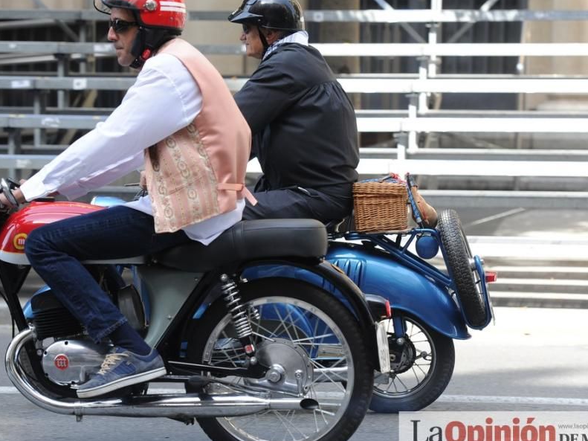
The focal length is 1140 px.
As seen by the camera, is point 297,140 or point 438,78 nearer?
point 297,140

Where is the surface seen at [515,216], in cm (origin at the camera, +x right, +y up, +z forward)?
(222, 4, 1148)

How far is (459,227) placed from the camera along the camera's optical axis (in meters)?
5.04

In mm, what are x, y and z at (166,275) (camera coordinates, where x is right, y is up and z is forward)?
(-464, -201, 4165)

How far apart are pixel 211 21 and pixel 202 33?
0.60 feet

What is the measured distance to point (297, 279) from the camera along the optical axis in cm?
410

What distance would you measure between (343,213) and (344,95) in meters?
0.52

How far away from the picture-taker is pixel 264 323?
4184 millimetres

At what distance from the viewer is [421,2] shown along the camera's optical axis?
50.4 feet

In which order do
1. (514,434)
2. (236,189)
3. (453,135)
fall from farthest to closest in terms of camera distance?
(453,135) → (514,434) → (236,189)

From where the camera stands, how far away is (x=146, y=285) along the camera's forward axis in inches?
166

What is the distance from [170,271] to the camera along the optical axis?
417 cm

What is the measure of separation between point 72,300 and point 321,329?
35.2 inches

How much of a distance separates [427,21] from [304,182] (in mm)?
7595

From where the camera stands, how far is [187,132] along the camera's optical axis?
4024 millimetres

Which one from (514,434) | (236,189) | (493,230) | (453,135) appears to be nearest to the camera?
(236,189)

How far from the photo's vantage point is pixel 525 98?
1445 centimetres

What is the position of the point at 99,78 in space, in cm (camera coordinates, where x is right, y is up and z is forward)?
(-176, 129, 1037)

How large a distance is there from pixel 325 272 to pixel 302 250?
0.12 m

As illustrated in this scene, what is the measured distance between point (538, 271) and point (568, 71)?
539 centimetres

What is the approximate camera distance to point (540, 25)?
14.8 m

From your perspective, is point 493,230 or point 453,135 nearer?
point 493,230

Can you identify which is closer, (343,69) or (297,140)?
(297,140)
